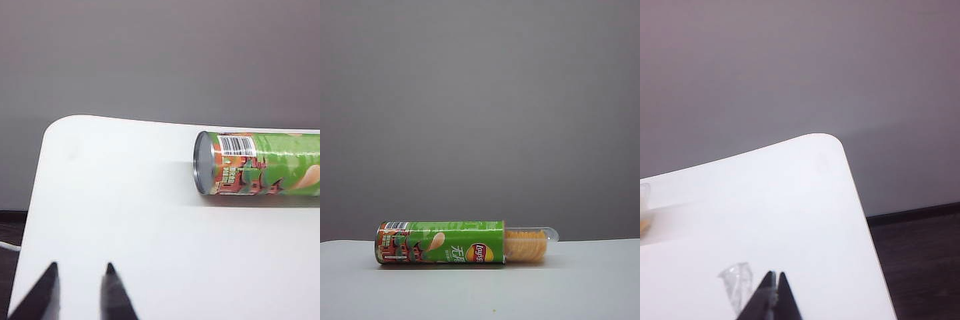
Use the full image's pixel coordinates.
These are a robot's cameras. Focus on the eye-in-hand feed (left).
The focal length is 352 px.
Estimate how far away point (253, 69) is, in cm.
81.2
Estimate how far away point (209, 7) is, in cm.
71.5
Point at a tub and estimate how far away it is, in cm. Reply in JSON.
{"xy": [280, 164], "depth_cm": 33.7}
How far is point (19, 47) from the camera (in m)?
0.777
